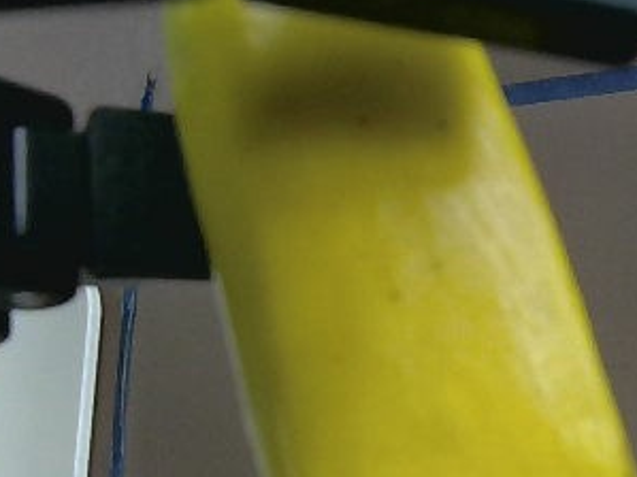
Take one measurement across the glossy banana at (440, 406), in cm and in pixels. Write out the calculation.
Physical size ≈ 4.4 cm
Edge pixels: (260, 449), (602, 369)
Size in pixels = √((602 − 260)² + (449 − 369)²) = 351 px
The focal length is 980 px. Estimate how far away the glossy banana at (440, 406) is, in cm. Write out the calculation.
Distance = focal length × physical size / size in pixels = 980 × 4.4 / 351 = 12.3 cm
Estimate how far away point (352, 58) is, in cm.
12.9
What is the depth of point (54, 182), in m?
0.159
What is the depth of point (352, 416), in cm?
11.6
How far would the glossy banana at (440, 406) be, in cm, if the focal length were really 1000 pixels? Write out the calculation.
Distance = focal length × physical size / size in pixels = 1000 × 4.4 / 351 = 12.5 cm
